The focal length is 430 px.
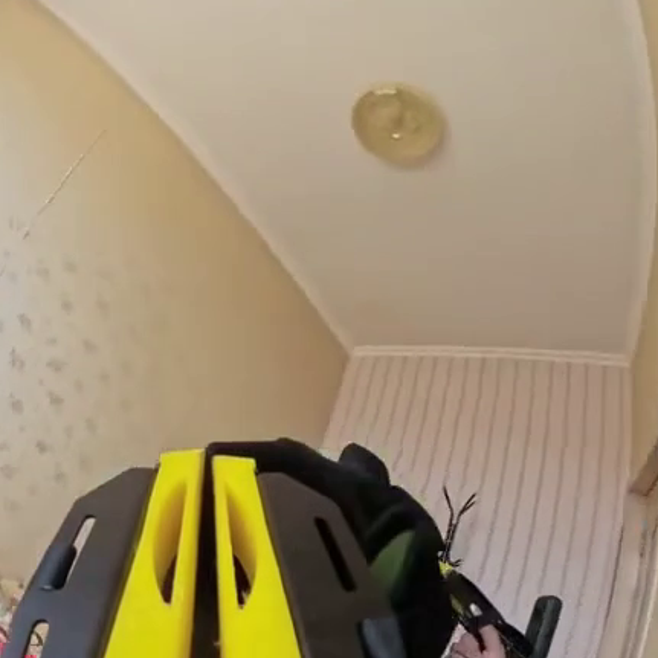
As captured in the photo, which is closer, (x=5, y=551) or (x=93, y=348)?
(x=5, y=551)

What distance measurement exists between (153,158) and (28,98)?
0.719m

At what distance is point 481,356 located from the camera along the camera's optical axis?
3.363 metres

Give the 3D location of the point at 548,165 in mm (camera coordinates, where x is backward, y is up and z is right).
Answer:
(-1994, 830, 1078)

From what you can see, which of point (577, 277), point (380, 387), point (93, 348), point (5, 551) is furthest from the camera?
point (380, 387)

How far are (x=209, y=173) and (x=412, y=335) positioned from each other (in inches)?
75.26

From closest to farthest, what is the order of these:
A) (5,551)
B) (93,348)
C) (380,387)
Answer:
(5,551), (93,348), (380,387)

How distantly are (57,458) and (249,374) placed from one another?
1346mm

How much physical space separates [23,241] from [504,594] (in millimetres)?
3276

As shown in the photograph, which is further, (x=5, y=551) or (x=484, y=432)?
(x=484, y=432)

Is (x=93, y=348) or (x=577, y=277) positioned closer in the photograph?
(x=93, y=348)

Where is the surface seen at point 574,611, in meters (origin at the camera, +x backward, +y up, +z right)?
(-2.179, -1.583, 1.695)

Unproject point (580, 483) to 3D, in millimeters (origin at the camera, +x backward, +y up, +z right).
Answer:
(-2579, -873, 1732)

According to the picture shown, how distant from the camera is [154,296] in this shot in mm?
2088

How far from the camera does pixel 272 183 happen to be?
8.207 ft

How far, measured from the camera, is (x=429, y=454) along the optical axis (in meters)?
3.045

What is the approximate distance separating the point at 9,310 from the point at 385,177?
6.313ft

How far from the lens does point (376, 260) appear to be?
2891 mm

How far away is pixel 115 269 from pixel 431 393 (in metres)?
2.415

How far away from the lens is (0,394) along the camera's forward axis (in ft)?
4.475

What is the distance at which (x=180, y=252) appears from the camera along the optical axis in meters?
2.251

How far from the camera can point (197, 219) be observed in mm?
2373

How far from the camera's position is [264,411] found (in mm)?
2798
